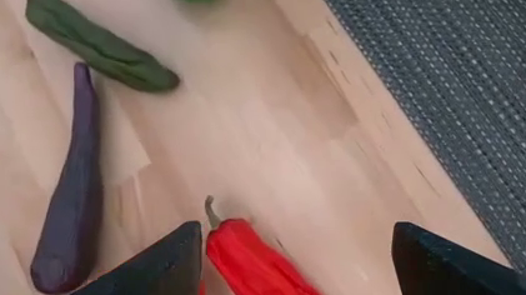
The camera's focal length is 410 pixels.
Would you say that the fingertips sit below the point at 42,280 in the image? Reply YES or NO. NO.
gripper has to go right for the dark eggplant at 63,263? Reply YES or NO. NO.
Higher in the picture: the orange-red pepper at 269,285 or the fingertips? The fingertips.
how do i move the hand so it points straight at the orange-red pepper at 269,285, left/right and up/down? Left 0.8 centimeters; down 9.6 centimeters.
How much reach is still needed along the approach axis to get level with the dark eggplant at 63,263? 13.4 centimeters.
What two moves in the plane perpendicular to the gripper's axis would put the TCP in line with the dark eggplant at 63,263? Left 14.6 centimeters; down 9.9 centimeters.
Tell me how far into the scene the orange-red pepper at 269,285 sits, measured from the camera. 24.4 centimeters.
